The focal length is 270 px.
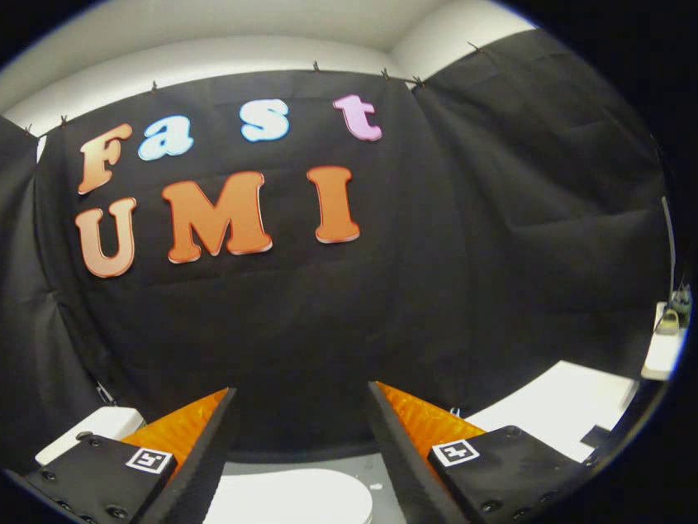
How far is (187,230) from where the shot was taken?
81.2 centimetres

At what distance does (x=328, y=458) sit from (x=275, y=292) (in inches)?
39.31

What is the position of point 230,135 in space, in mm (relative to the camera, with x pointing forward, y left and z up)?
(881, 431, 581)

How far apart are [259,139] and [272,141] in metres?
0.050

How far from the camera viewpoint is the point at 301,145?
96.7cm

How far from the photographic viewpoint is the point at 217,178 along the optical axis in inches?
33.67

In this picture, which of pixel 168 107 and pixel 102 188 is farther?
pixel 168 107

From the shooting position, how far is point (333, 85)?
1051 mm

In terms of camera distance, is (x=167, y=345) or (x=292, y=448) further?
(x=292, y=448)

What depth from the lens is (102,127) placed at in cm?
70.4

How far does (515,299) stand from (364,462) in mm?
1085

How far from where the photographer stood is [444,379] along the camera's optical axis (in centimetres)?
107.1

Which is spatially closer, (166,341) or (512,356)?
(166,341)

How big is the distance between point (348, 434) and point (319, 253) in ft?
3.077

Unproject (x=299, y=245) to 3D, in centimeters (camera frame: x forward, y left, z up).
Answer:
(93.5, 17.1, 6.6)

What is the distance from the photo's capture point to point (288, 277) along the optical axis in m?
0.918

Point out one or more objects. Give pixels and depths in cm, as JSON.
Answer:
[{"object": "black cloth wall", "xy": [293, 328], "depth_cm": 91.9}]

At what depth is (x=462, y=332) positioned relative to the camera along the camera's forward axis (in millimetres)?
1091
